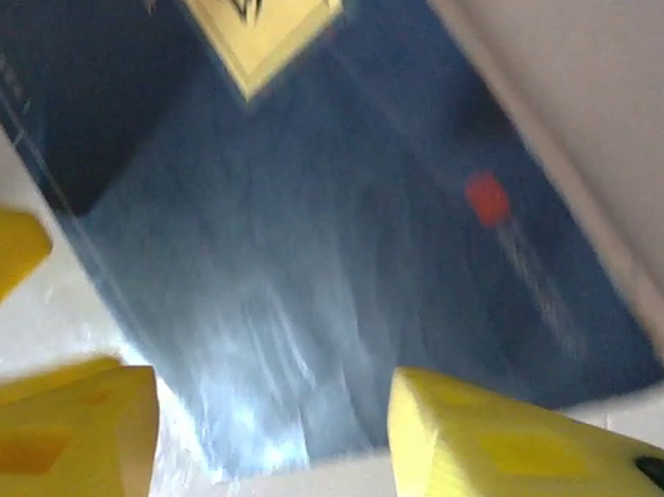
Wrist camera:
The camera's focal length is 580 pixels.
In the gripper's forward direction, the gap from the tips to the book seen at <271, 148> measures 1.6 inches.
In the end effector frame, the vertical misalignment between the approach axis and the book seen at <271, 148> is 1.0 inches up.
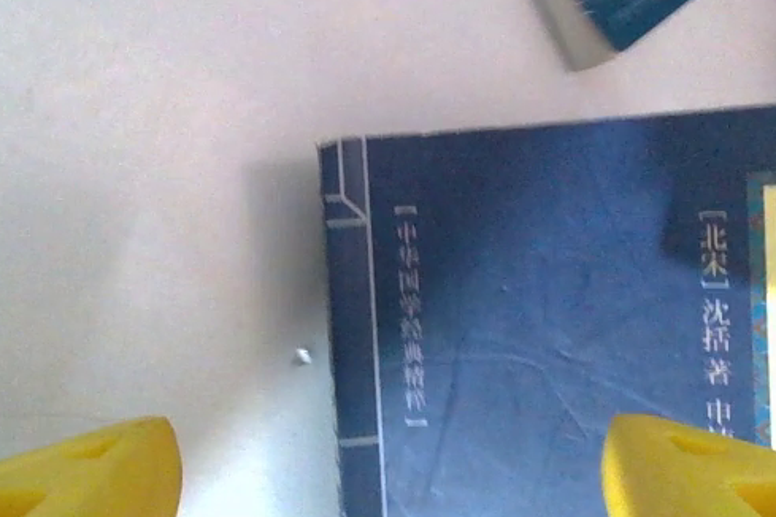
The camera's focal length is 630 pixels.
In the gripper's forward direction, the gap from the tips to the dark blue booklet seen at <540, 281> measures 1.4 inches.
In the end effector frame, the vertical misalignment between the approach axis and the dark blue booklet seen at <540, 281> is 0.3 inches up.
